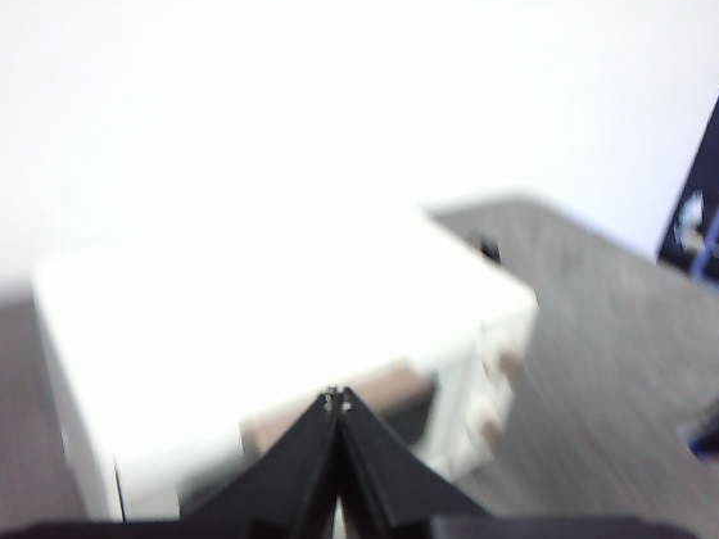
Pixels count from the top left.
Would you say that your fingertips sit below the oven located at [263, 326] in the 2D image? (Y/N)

Y.

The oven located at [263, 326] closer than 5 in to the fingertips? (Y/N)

N.

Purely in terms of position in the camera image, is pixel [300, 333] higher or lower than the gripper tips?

Higher.

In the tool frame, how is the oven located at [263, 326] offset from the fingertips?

Left by 2.1 in / down by 4.0 in / forward by 11.0 in.

